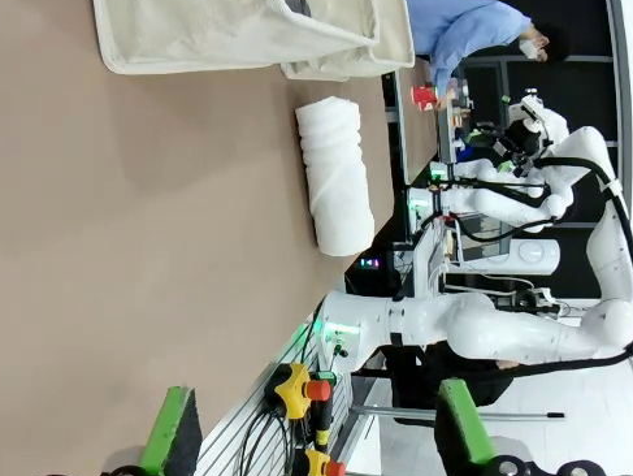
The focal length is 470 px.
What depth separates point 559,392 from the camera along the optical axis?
3141 mm

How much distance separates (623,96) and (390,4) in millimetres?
3669

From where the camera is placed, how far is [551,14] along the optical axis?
140.44 inches

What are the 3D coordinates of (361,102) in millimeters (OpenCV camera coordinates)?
(91, -272, 913)

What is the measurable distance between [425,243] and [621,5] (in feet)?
9.520

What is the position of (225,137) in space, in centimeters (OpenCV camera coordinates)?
(-8.8, -9.9, 44.7)

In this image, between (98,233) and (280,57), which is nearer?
(98,233)

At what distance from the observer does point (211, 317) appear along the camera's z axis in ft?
1.368

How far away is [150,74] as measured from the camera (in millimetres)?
343

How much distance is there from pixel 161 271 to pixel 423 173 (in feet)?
7.822

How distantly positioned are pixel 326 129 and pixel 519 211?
170.1cm

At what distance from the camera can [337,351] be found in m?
1.058

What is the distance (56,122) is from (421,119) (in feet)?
7.659

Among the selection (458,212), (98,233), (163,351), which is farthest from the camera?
(458,212)

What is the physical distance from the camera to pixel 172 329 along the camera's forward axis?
0.364 m

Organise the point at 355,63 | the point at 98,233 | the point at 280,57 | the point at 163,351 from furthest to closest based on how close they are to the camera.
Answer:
the point at 355,63 > the point at 280,57 > the point at 163,351 > the point at 98,233

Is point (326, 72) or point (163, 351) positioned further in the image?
point (326, 72)

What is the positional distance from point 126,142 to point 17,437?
0.702ft

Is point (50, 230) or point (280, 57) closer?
point (50, 230)

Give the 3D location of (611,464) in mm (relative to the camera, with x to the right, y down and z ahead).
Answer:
(1873, 1391, 2308)

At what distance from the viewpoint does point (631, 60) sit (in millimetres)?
3110

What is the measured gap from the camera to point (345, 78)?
765 millimetres

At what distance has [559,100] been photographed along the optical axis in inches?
147.49
